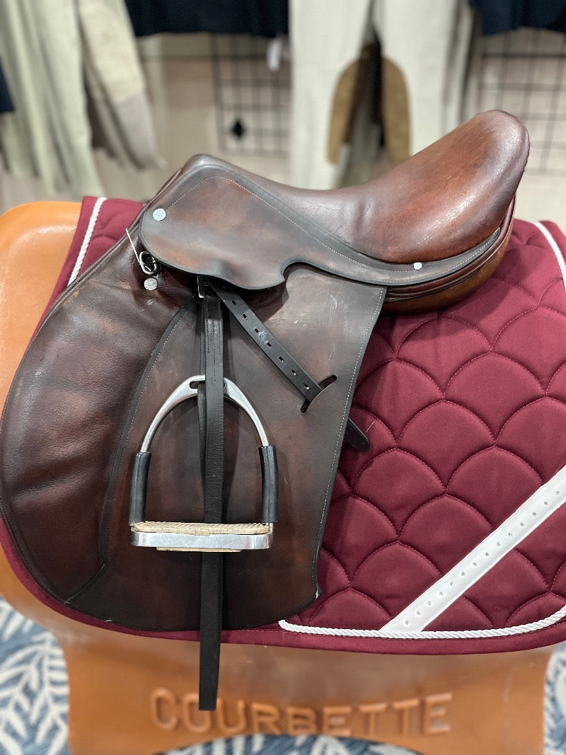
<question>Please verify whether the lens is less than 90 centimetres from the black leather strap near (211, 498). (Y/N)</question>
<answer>Y</answer>
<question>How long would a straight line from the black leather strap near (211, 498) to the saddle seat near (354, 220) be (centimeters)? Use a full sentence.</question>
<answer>The actual distance between the black leather strap near (211, 498) and the saddle seat near (354, 220) is close to 34.4 centimetres.</answer>
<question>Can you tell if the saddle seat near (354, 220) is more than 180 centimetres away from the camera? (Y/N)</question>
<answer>N</answer>
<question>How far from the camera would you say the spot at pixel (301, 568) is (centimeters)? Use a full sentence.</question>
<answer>The camera sees the spot at pixel (301, 568) at a depth of 72.9 centimetres.</answer>
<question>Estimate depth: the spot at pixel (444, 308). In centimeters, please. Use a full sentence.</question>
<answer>The spot at pixel (444, 308) has a depth from the camera of 79.1 centimetres.</answer>
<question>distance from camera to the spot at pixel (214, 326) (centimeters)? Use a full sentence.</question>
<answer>From the lens, the spot at pixel (214, 326) is about 69.0 centimetres away.</answer>
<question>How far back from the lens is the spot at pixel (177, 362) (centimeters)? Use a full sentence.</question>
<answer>From where the picture was taken, the spot at pixel (177, 362) is about 71.0 centimetres away.</answer>
